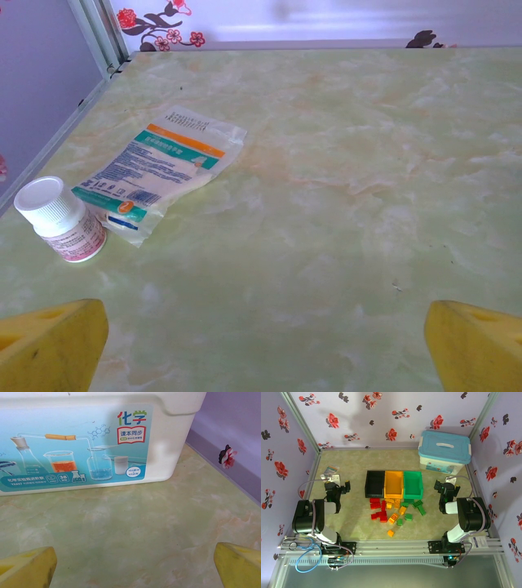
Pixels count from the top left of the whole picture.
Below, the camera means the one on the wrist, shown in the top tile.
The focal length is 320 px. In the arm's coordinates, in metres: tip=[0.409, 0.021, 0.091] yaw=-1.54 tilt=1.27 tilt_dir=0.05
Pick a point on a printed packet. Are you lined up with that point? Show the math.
Printed packet: at (162, 167)
Spot straight below the gripper: (274, 371)
Gap right in the image ≈ -0.082 m
Gap up in the image ≈ 0.135 m
Image right, in the arm's axes = (cos(yaw), sin(yaw)) = (cos(-1.54), sin(-1.54)) = (0.031, -1.000)
Image up, in the arm's axes = (-sin(yaw), cos(yaw)) = (1.000, 0.031)
Move = gap right · image right + gap up · image up = -0.082 · (0.031, -1.000) + 0.135 · (1.000, 0.031) = (0.132, 0.086) m
Goal = tip + move = (0.409, 0.021) + (0.132, 0.086) = (0.541, 0.107) m
Length of the move = √(0.132² + 0.086²) = 0.158 m
Lined up (within 0.02 m)? 0.158 ≥ 0.02, so no
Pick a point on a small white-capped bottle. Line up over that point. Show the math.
Small white-capped bottle: at (60, 219)
Spot straight below the gripper: (274, 371)
Gap right in the image ≈ -0.113 m
Gap up in the image ≈ 0.063 m
Image right, in the arm's axes = (cos(yaw), sin(yaw)) = (cos(-1.54), sin(-1.54)) = (0.031, -1.000)
Image up, in the arm's axes = (-sin(yaw), cos(yaw)) = (1.000, 0.031)
Move = gap right · image right + gap up · image up = -0.113 · (0.031, -1.000) + 0.063 · (1.000, 0.031) = (0.059, 0.115) m
Goal = tip + move = (0.409, 0.021) + (0.059, 0.115) = (0.468, 0.136) m
Length of the move = √(0.059² + 0.115²) = 0.129 m
Lined up before moving (within 0.02 m)? 0.129 ≥ 0.02, so no
